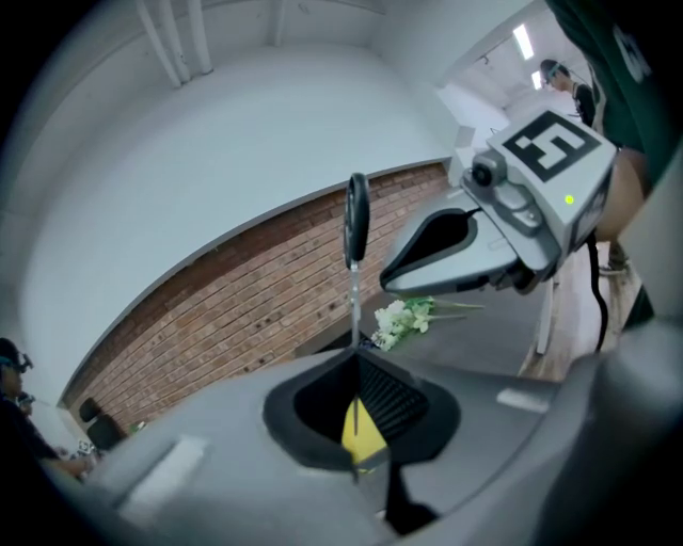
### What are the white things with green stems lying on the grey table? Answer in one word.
Flowers

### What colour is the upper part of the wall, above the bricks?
White

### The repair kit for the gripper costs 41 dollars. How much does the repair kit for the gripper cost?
The repair kit costs 41 dollars.

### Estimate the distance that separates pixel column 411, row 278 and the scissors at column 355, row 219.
6.3 cm

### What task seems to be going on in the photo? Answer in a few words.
Handling scissors with grippers

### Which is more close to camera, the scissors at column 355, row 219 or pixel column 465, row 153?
the scissors at column 355, row 219

